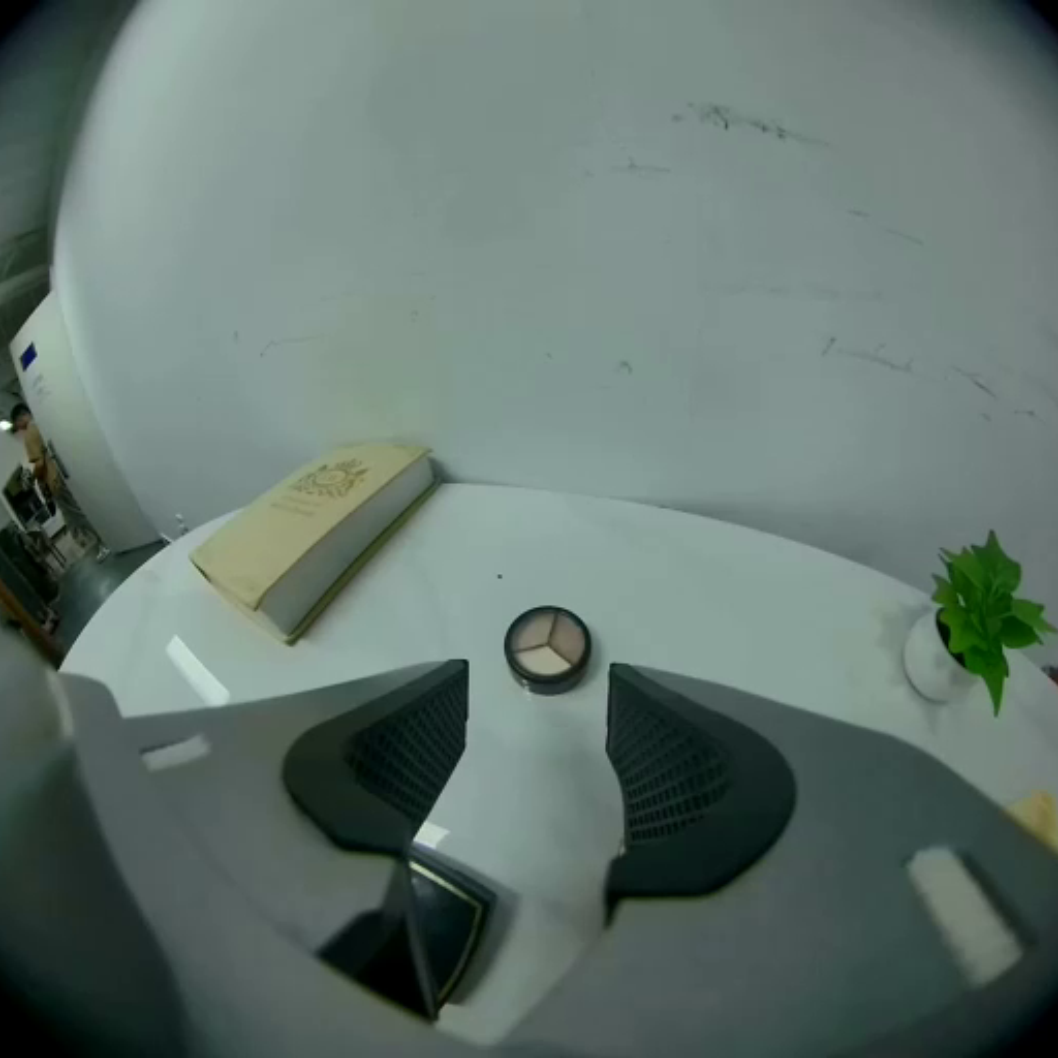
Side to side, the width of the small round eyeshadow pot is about 4.7 centimetres.
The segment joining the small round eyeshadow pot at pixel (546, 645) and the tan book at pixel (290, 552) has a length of 19.4 centimetres.
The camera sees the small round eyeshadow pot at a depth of 17.1 centimetres.
